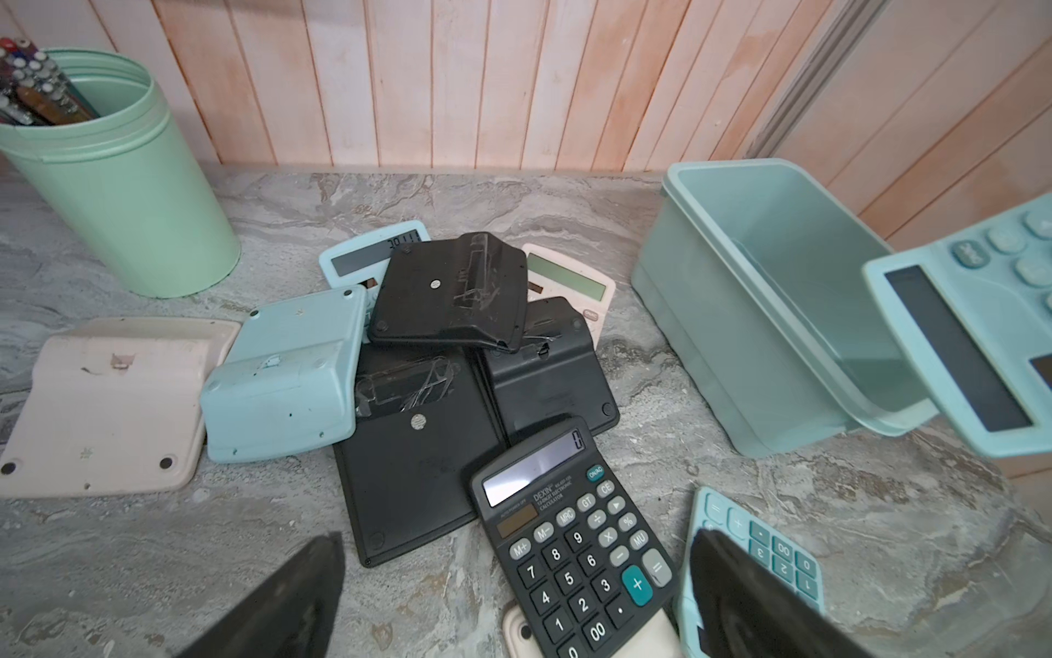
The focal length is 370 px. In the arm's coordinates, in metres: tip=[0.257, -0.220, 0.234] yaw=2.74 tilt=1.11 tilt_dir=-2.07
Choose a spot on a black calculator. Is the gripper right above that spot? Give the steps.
Black calculator: pixel (582, 556)
Where the gripper would land: (459, 596)
Offset right in the picture ≈ 0.086 m
Offset up in the picture ≈ 0.022 m
Picture right, in the arm's axes = (cos(yaw), sin(yaw)) = (cos(2.74), sin(2.74)) = (-0.920, 0.391)
Picture up, in the arm's axes = (-sin(yaw), cos(yaw)) = (-0.391, -0.920)
Move = offset right * picture right + offset up * picture up = 0.086 * (-0.920, 0.391) + 0.022 * (-0.391, -0.920) = (-0.088, 0.013) m
Target = tip + move = (0.257, -0.220) + (-0.088, 0.013) = (0.169, -0.207) m
Distance to move = sqrt((-0.088)^2 + 0.013^2) = 0.089 m
Lined up (within 0.02 m)? 0.089 >= 0.02, so no
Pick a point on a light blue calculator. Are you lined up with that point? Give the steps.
Light blue calculator: pixel (940, 307)
Where the gripper would land: (459, 596)
Offset right in the picture ≈ 0.246 m
Offset up in the picture ≈ 0.119 m
Picture right, in the arm's axes = (cos(yaw), sin(yaw)) = (cos(2.74), sin(2.74)) = (-0.920, 0.391)
Picture up, in the arm's axes = (-sin(yaw), cos(yaw)) = (-0.391, -0.920)
Move = offset right * picture right + offset up * picture up = 0.246 * (-0.920, 0.391) + 0.119 * (-0.391, -0.920) = (-0.273, -0.013) m
Target = tip + move = (0.257, -0.220) + (-0.273, -0.013) = (-0.016, -0.233) m
Distance to move = sqrt((-0.273)^2 + (-0.013)^2) = 0.273 m
Lined up (within 0.02 m)? 0.273 >= 0.02, so no
